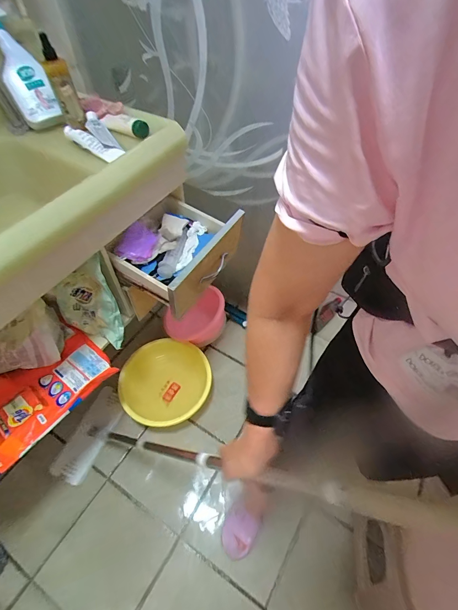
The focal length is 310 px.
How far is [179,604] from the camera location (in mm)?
837

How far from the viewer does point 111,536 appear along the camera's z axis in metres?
0.910

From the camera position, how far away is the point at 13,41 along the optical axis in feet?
2.383

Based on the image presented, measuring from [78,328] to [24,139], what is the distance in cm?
49.8

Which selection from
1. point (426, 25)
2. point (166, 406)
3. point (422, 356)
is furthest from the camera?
point (166, 406)

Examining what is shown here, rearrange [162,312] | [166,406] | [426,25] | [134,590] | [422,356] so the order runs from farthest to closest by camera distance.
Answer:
[162,312]
[166,406]
[134,590]
[422,356]
[426,25]

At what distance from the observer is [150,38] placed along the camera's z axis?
755 mm

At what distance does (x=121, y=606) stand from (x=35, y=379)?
654 millimetres

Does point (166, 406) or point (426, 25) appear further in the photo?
point (166, 406)

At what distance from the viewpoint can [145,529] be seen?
3.054 ft

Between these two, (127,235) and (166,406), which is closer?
(127,235)

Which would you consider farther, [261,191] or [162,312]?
[162,312]

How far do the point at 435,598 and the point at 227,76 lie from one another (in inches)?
51.84

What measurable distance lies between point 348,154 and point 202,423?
3.539ft

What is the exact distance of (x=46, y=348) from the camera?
83.4cm

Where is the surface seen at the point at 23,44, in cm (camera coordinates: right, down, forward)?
(-49.9, -63.4, 74.8)

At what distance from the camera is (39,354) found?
2.744 ft

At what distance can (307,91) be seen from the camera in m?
0.174

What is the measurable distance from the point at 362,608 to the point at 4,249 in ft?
3.733

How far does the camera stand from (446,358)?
32.8 cm

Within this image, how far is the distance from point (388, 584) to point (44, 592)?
2.933 feet

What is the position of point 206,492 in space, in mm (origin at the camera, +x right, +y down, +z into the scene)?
(-71, 599, 985)

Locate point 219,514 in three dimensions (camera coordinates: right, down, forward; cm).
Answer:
(-3.0, 64.3, 94.5)
